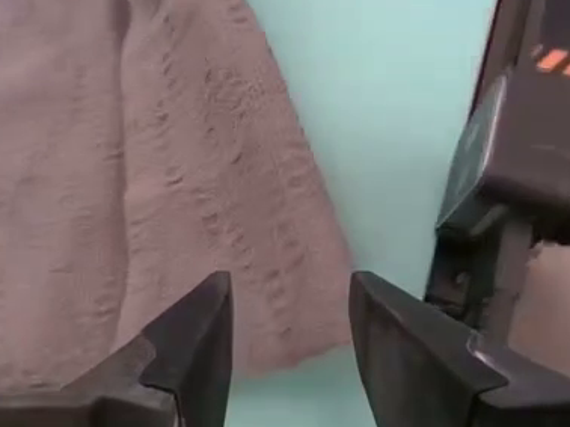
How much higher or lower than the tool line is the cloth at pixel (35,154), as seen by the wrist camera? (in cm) 0.4 up
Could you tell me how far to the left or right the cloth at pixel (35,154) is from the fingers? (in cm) 10.7 left
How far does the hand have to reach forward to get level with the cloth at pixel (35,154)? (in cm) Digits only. 12.2
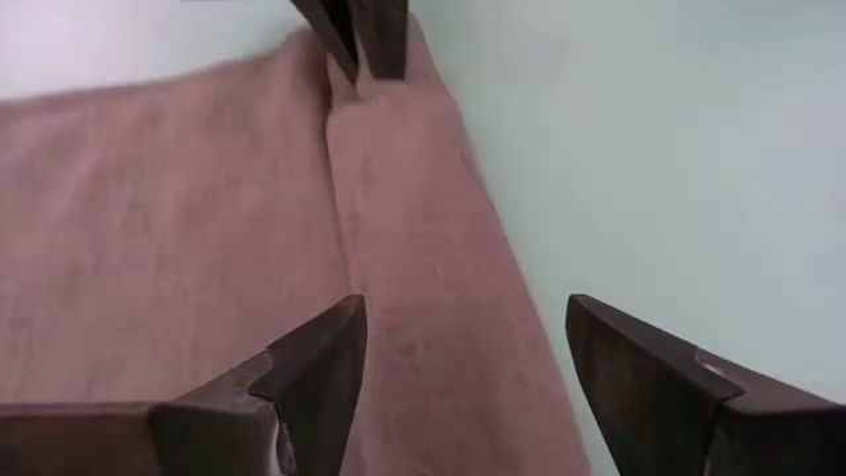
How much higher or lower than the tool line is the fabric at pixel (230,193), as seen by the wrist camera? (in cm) 0.3 up
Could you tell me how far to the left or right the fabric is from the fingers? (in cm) 11.4 left
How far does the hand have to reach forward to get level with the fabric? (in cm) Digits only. 12.4
